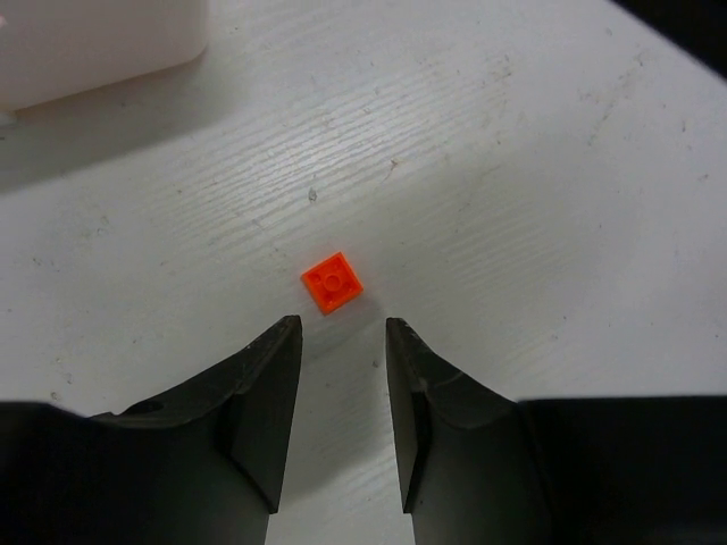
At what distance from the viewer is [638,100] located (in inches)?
7.41

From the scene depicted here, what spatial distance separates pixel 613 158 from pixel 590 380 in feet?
0.30

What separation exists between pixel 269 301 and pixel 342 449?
5.8cm

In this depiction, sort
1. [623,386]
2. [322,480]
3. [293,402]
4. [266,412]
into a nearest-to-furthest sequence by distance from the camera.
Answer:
[266,412], [293,402], [322,480], [623,386]

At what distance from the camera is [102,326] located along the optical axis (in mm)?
142

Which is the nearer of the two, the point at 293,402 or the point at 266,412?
the point at 266,412

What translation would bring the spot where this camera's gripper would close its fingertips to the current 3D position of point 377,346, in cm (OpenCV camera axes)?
(1.0, 0.8, 1.1)

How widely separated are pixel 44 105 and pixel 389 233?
12.0 cm

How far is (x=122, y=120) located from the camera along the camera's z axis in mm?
145

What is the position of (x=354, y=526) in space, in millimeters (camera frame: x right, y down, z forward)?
(-4, 88, 157)

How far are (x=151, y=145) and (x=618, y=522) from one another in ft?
0.52

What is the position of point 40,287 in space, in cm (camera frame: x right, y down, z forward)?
(-10.3, 0.3, 13.8)

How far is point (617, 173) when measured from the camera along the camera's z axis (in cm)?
18.5

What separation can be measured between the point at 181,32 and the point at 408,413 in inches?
4.83

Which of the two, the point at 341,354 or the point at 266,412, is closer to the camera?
the point at 266,412

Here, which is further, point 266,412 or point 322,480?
point 322,480

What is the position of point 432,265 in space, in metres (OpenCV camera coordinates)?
(0.025, -0.005, 0.166)

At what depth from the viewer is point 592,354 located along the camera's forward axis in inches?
7.07

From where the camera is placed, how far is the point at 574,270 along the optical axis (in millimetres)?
179

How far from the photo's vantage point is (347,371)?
0.16 m

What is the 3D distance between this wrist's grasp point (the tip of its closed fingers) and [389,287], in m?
0.02

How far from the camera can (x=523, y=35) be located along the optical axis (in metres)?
0.18

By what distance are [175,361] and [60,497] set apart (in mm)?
116

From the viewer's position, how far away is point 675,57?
19.3cm

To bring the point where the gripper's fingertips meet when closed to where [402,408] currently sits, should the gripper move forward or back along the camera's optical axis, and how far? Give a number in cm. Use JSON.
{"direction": "back", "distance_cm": 4.4}

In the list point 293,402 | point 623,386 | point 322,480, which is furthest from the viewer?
point 623,386

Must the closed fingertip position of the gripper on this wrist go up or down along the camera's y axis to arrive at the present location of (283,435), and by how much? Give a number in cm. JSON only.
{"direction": "down", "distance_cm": 2.5}
